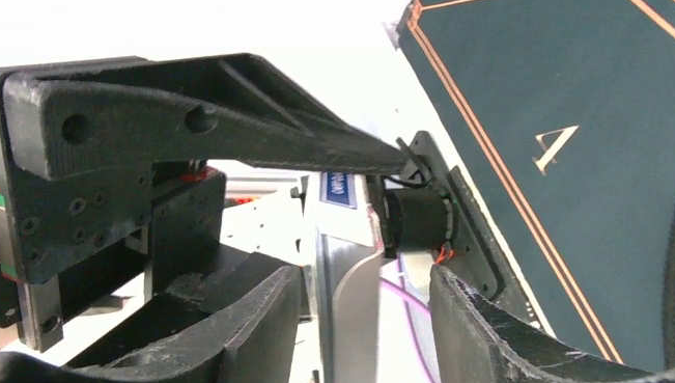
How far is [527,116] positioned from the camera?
35.2cm

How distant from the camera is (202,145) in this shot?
0.139m

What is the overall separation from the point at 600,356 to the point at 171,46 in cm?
55.1

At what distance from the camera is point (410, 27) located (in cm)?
52.9

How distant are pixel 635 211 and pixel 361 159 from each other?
20.2cm

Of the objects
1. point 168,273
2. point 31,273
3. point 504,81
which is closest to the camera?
point 31,273

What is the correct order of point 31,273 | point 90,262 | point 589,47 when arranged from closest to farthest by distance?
point 31,273 < point 90,262 < point 589,47

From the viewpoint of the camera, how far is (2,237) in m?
0.129

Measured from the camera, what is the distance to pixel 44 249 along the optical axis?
133mm

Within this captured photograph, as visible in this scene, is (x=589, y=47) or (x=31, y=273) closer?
(x=31, y=273)

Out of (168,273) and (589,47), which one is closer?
(168,273)

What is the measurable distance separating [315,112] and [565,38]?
22.9 cm

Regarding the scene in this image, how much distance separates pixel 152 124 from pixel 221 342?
7.0 centimetres

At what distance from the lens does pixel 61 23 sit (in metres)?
0.523

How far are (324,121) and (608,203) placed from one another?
210mm

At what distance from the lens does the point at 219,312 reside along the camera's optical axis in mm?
102

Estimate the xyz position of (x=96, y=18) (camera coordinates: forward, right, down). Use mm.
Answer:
(524, -265, -191)

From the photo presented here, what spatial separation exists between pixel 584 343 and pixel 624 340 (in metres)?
0.033

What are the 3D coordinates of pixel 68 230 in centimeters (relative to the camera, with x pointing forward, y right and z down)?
(13.9, -8.0, 1.2)

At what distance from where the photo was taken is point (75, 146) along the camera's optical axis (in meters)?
0.115

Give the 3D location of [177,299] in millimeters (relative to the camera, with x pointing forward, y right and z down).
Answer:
(185, -65, 44)

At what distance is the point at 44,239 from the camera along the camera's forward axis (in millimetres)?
132

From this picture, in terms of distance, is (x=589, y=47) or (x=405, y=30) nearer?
(x=589, y=47)
